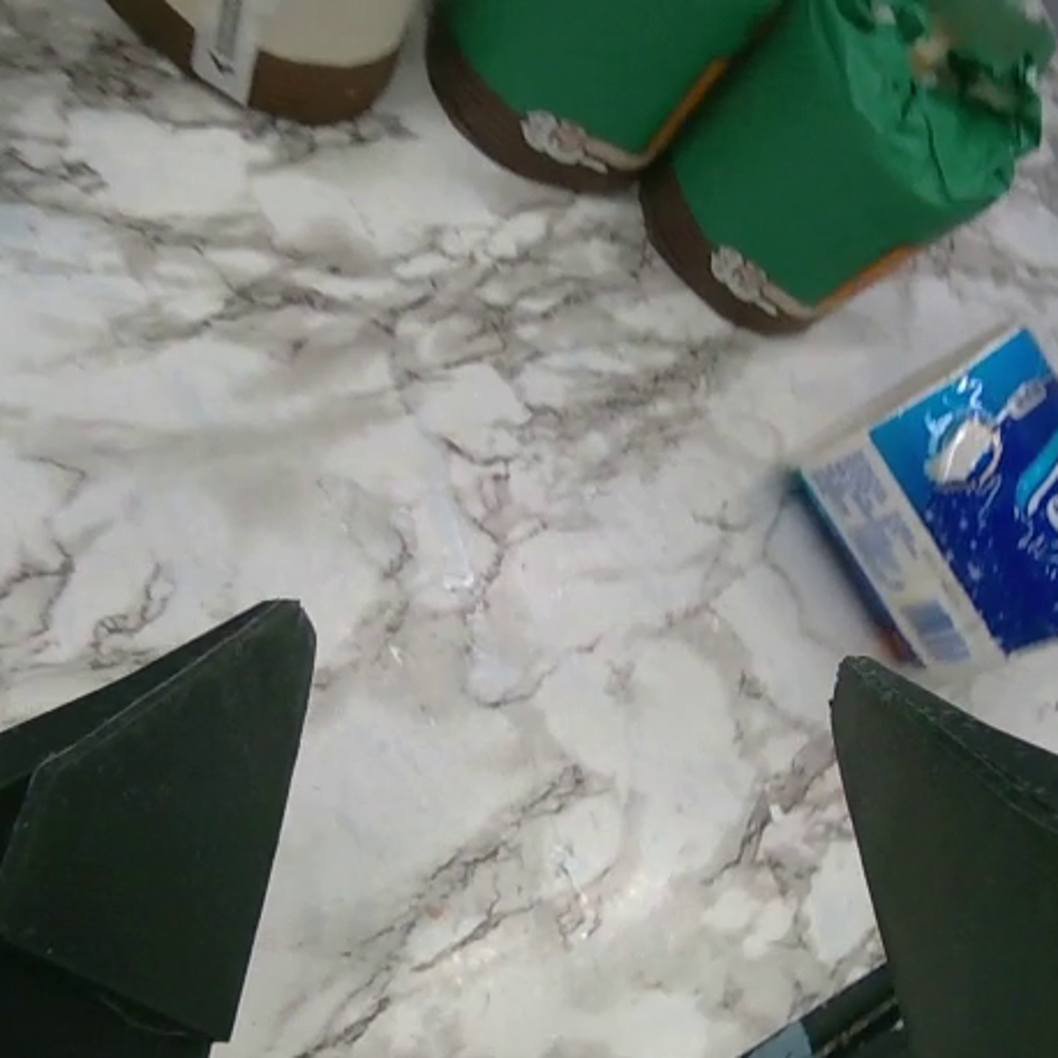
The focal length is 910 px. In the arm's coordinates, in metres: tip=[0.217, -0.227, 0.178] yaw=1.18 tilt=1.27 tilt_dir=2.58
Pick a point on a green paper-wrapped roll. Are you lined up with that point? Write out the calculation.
Green paper-wrapped roll: at (837, 151)
Going straight down, the gripper lands at: (331, 784)
Error right in the picture ≈ 0.137 m
Error up in the picture ≈ 0.226 m
Picture right, in the arm's axes = (cos(yaw), sin(yaw)) = (cos(1.18), sin(1.18)) = (0.381, 0.925)
Picture up, in the arm's axes = (-sin(yaw), cos(yaw)) = (-0.925, 0.381)
Move = error right × picture right + error up × picture up = 0.137 × (0.381, 0.925) + 0.226 × (-0.925, 0.381) = (-0.157, 0.213) m
New position = tip + move = (0.217, -0.227) + (-0.157, 0.213) = (0.060, -0.014) m
Distance to move = √((-0.157)² + 0.213²) = 0.265 m
Lined up (within 0.02 m)? 0.265 ≥ 0.02, so no
